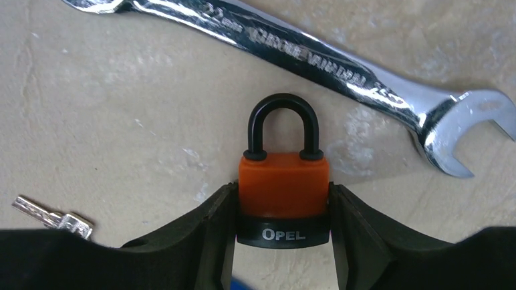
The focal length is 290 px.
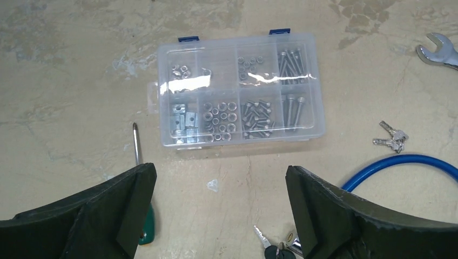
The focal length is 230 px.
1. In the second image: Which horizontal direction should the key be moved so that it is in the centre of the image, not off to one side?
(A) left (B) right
A
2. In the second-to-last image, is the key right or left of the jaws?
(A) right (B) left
B
